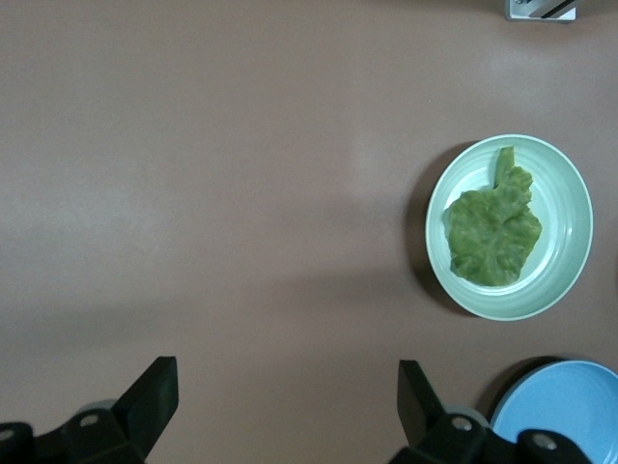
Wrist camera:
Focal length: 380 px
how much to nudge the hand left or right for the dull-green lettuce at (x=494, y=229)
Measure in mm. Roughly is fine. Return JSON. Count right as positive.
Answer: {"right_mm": 208}
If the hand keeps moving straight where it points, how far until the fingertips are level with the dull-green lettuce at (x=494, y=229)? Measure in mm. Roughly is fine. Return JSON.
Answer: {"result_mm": 244}
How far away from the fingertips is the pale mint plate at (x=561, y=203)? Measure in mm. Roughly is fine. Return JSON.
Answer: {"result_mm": 397}
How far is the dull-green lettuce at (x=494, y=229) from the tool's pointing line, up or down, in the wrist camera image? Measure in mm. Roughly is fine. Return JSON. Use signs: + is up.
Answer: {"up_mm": 48}
